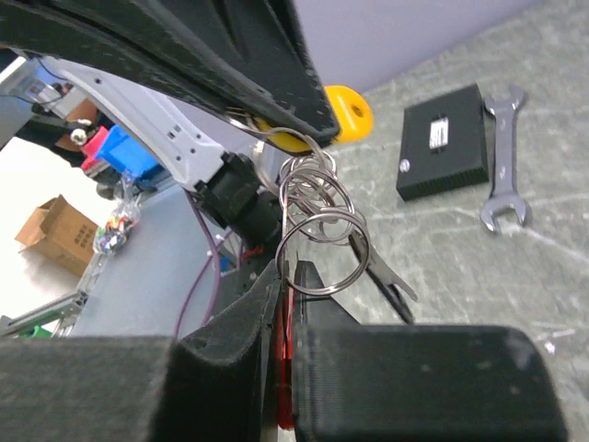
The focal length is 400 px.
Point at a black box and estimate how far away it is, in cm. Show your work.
Pixel: (444, 163)
Endpoints: (400, 151), (485, 132)
Size in pixels = sqrt((485 - 400)**2 + (151 - 132)**2) = 87 px
True size ~ 10.2 cm
Distance = focal length * true size / size in pixels = 400 * 10.2 / 87 = 46.9 cm
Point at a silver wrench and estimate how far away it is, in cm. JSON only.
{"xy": [504, 200], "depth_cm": 40.2}
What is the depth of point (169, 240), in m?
0.758
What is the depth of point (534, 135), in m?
0.443
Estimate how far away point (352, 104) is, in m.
0.147
